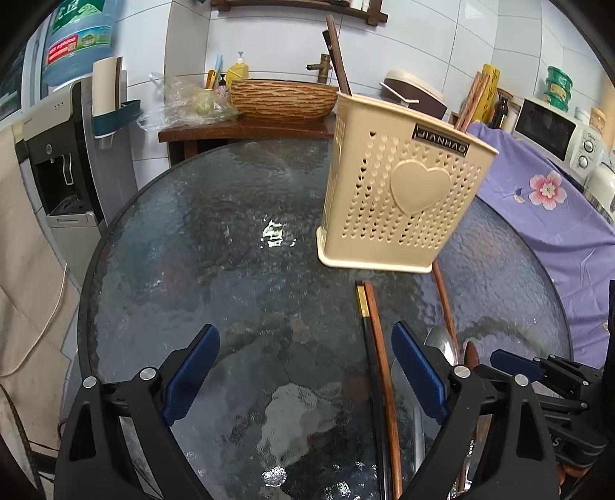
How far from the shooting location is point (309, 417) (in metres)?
0.13

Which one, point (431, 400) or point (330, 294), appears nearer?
point (431, 400)

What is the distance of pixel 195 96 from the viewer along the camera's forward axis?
1.914 feet

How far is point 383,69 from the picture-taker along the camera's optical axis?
0.81 metres

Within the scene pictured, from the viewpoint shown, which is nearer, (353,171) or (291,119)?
(353,171)

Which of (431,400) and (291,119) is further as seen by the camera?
(291,119)

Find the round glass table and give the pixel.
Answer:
[215,246]

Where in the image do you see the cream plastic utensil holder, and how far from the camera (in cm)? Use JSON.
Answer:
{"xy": [399, 195], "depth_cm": 17.6}

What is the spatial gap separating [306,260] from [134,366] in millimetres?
189

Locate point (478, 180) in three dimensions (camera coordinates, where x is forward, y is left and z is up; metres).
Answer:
(0.161, -0.152, 0.069)

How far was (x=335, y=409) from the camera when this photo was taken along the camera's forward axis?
0.14 metres

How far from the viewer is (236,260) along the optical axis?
0.23 m

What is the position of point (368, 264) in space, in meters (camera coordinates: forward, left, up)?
(0.235, -0.062, -0.006)

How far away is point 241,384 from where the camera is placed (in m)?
0.14

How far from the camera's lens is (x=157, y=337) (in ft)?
0.51

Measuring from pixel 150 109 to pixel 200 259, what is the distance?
728mm

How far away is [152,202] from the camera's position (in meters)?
0.28

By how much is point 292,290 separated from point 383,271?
0.10 meters

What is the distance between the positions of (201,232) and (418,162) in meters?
0.23
